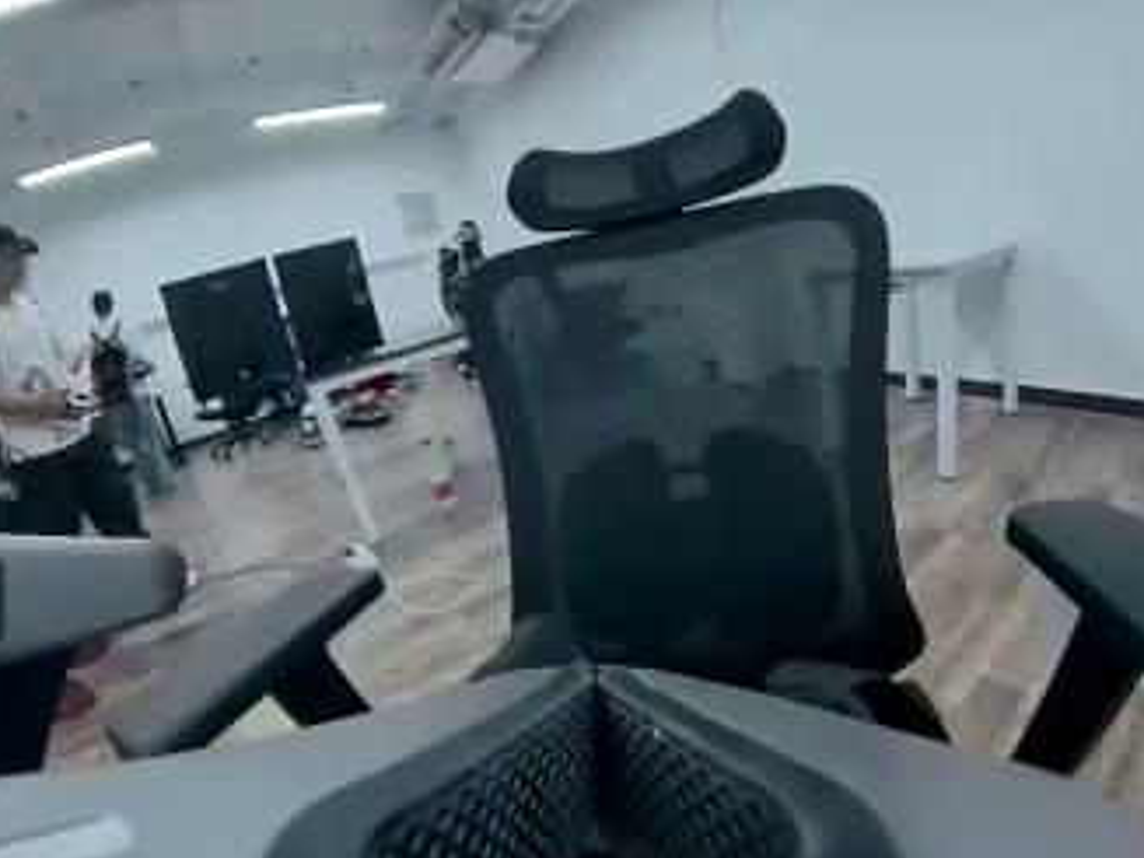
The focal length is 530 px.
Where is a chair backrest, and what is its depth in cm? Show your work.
Pixel: (680, 365)
Endpoints: (491, 411), (882, 377)
Span in pixels = sqrt((882 - 491)^2 + (411 - 377)^2) = 392 px
Physical span ≈ 46.5 cm
Depth = focal length * physical span / span in pixels = 530 * 46.5 / 392 = 62.9 cm
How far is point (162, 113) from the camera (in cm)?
372.8
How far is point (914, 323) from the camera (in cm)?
239.3
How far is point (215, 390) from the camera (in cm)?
183.5
